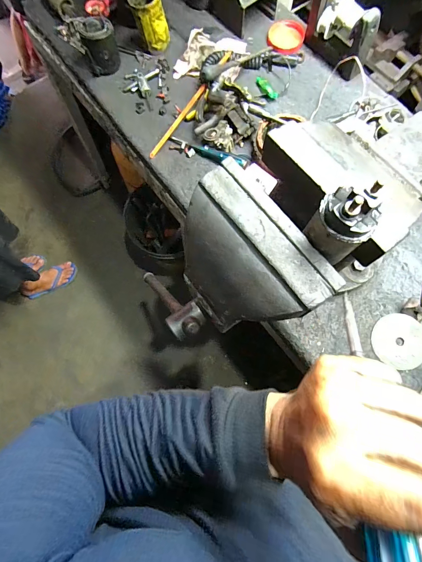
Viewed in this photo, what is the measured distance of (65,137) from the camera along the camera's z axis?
1.503 meters

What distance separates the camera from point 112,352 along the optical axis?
4.349 ft

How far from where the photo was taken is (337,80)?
706 mm

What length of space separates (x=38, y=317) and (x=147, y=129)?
91.8 cm

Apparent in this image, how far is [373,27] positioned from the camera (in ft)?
1.951

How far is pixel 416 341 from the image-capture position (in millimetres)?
555

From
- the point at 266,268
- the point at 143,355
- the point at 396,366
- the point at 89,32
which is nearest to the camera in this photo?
the point at 266,268

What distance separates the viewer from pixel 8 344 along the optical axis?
115.8 centimetres

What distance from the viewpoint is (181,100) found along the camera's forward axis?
2.337ft

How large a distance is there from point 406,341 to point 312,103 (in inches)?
22.03

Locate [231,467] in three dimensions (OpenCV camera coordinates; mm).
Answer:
(16, 144, 230)

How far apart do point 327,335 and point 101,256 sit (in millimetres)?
1107

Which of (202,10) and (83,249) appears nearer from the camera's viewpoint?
(202,10)

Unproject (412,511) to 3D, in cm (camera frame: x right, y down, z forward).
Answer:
(9.0, 10.3, 13.4)

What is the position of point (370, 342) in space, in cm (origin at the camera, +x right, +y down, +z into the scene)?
(29.8, 11.5, 55.9)

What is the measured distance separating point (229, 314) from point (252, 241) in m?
0.100

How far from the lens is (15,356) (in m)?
1.155

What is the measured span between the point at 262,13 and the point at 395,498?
97.1cm

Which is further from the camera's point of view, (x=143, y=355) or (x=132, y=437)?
(x=143, y=355)

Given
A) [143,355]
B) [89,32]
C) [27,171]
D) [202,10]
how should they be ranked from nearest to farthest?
[89,32]
[202,10]
[143,355]
[27,171]

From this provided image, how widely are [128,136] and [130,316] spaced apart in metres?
0.840

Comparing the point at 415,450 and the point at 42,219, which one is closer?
the point at 415,450

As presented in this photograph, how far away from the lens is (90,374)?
128.2cm
